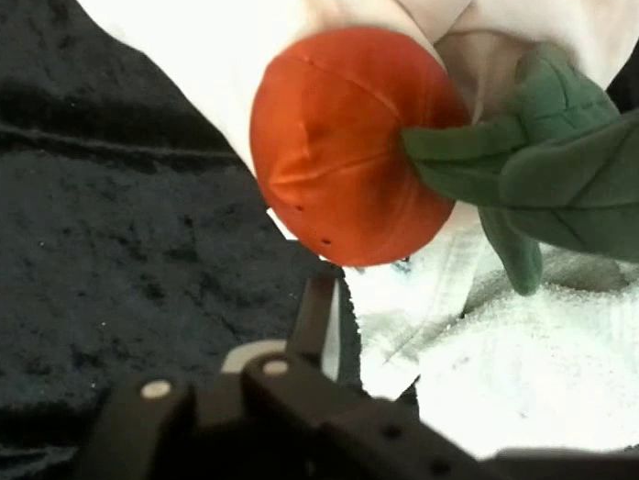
Operator: Range to the white towel seen at 573,370? Reply in plain English.
Robot: 28.9 cm from the camera.
Operator: What's the camera depth reading for the red-orange ball seen at 357,150? Reply in plain English.
Robot: Looks like 21.7 cm.
Operator: Point 586,336 vs point 61,181, which is nearer the lens? Reply in plain English.
Robot: That's point 586,336.
Operator: Could you estimate how far point 568,382 is from the camera? Reply in plain English.
Robot: Roughly 29.3 cm from the viewpoint.
Operator: So how far is the red-orange ball seen at 357,150 from the white towel seen at 573,370? Reply in plain English.
Robot: I get 15.0 cm.
Operator: Is point 520,325 more than 20 cm from where the picture was taken?
Robot: Yes
Operator: Need depth of point 460,297 from the camera. Reply in plain English.
Robot: Around 30.5 cm.
Operator: Give me the depth of point 446,59. Reply in plain English.
Robot: The camera is 24.5 cm from point 446,59.
